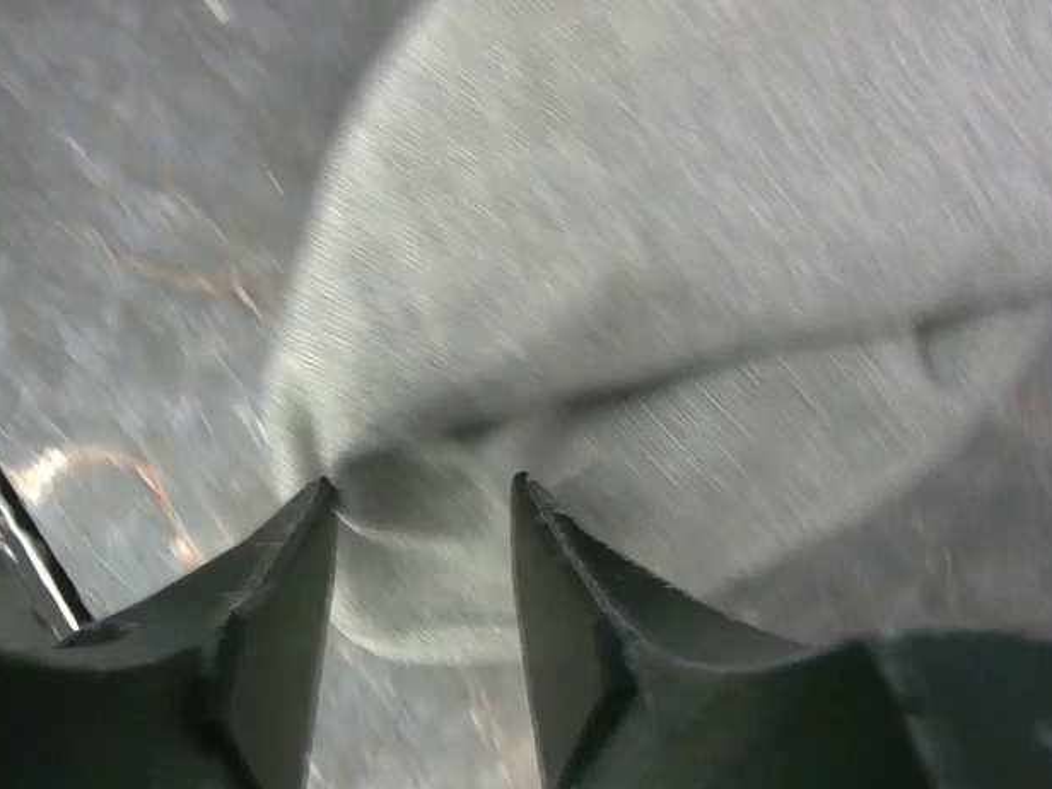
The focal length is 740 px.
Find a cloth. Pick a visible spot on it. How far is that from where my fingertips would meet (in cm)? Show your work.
Where the fingertips would meet: pixel (422, 496), depth: about 15.0 cm
Cloth: pixel (713, 226), depth: about 12.5 cm
Forward = object depth - fingertip depth = 12.5 - 15.0 = -2.5 cm
Right of the fingertips: about 5.0 cm
Down from the fingertips: about -4.8 cm
Straight-line distance = sqrt(forward^2 + right^2 + down^2) = sqrt((-2.5)^2 + 5.0^2 + (-4.8)^2) = 7.4 cm
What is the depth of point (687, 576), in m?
0.168
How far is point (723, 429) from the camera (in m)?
0.152
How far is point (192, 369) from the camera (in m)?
0.220
